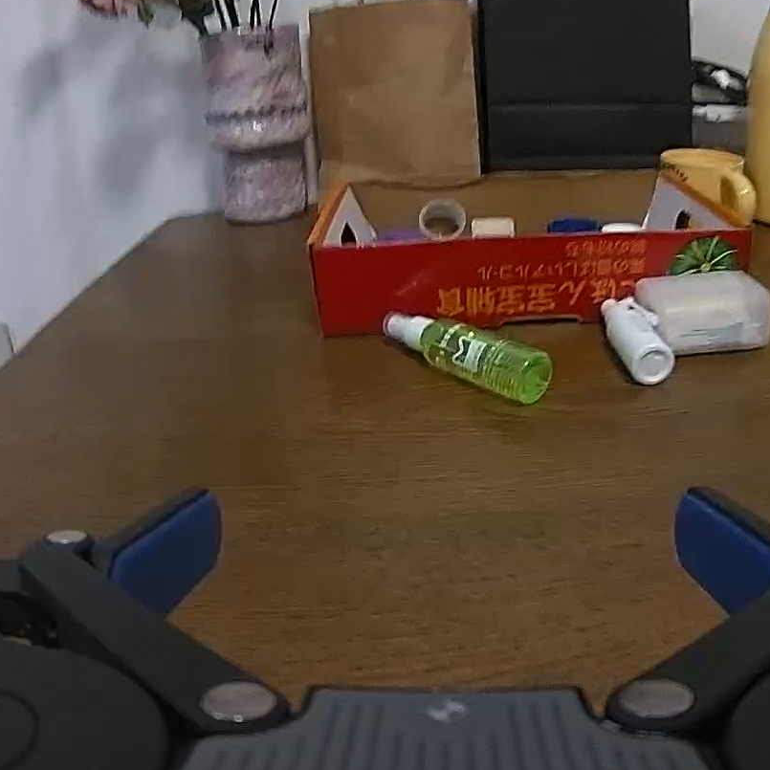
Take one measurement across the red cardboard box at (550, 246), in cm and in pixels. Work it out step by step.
Actual size ≈ 32.6 cm
Edge pixels: (311, 260), (750, 236)
Apparent size = √((750 − 311)² + (260 − 236)²) = 440 px
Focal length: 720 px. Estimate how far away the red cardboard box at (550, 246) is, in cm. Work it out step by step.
Depth = focal length × actual size / apparent size = 720 × 32.6 / 440 = 53.3 cm
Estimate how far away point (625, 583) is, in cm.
28.1
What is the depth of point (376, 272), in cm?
50.4
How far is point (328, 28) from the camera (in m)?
0.848
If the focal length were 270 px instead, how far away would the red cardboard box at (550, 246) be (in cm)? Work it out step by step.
Depth = focal length × actual size / apparent size = 270 × 32.6 / 440 = 20.0 cm
